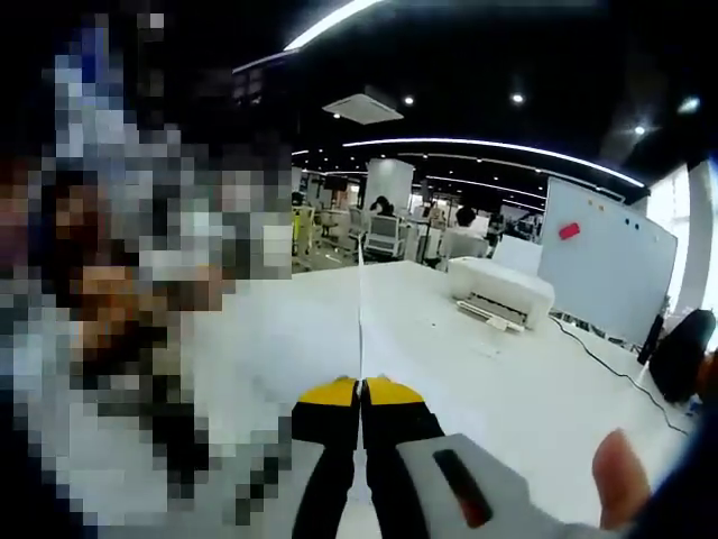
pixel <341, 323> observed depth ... 57 centimetres
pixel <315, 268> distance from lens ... 333 centimetres
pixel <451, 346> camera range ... 53 centimetres
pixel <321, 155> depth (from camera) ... 509 centimetres
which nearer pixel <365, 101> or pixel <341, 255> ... pixel <365, 101>
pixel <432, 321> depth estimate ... 65 centimetres
